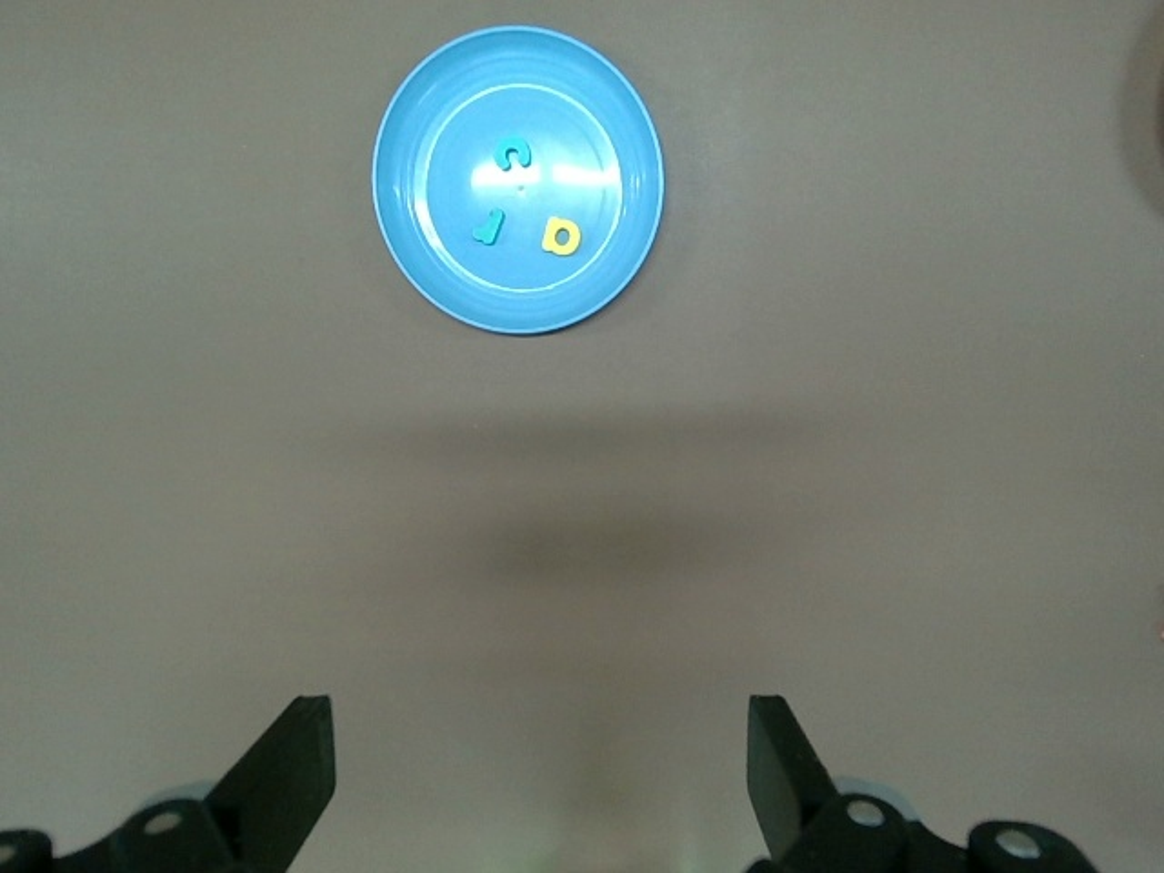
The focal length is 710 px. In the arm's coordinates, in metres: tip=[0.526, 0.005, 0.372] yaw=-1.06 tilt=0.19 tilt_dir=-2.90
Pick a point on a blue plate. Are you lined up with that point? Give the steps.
Blue plate: pixel (519, 159)
Spot straight below the gripper: (598, 392)
Error right in the picture ≈ -0.053 m
Error up in the picture ≈ 0.166 m
Picture right, in the arm's axes = (cos(yaw), sin(yaw)) = (cos(-1.06), sin(-1.06)) = (0.489, -0.872)
Picture up, in the arm's axes = (-sin(yaw), cos(yaw)) = (0.872, 0.489)
Move = error right * picture right + error up * picture up = -0.053 * (0.489, -0.872) + 0.166 * (0.872, 0.489) = (0.119, 0.127) m
Target = tip + move = (0.526, 0.005) + (0.119, 0.127) = (0.645, 0.132) m
Distance to move = sqrt(0.119^2 + 0.127^2) = 0.174 m
Lined up (within 0.02 m)? 0.174 >= 0.02, so no
